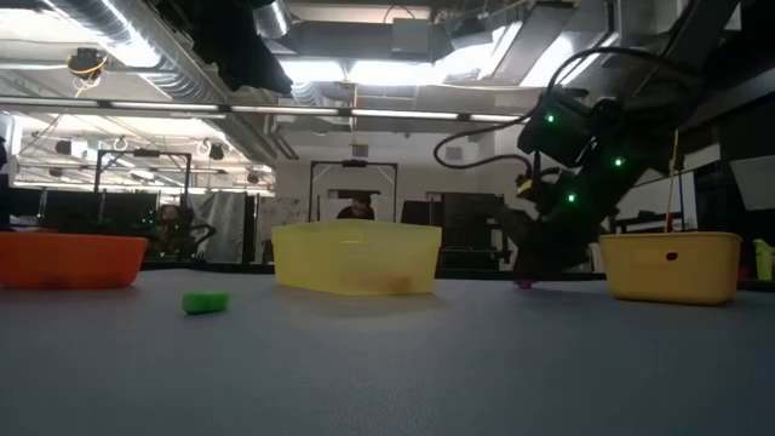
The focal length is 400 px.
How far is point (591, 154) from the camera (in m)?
0.433
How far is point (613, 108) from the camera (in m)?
0.407
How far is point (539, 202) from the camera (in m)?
0.482
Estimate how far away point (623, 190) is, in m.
0.422
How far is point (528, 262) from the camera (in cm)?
48.7
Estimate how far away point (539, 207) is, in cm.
48.2
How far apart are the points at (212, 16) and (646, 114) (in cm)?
42.7
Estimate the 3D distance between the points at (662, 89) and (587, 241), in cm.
17.6
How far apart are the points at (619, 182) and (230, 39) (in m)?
0.418
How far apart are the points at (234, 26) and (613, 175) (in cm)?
40.5
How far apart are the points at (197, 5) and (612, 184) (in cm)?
45.0
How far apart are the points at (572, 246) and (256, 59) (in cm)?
42.4
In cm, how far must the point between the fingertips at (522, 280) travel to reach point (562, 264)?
5.5
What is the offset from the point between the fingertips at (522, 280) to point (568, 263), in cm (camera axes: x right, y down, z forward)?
4.7, -2.6, -3.3
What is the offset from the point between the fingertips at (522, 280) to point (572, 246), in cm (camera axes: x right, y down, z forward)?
5.3, -4.8, -3.0
